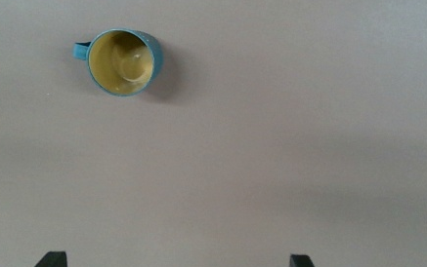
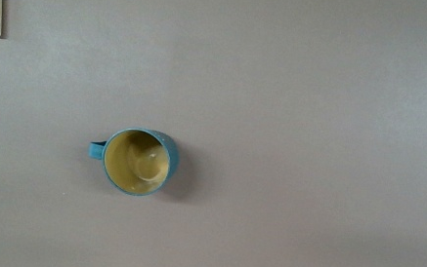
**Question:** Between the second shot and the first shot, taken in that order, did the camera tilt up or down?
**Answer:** Down.

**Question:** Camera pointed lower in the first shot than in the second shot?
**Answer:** Yes.

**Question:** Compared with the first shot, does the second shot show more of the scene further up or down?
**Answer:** Up.

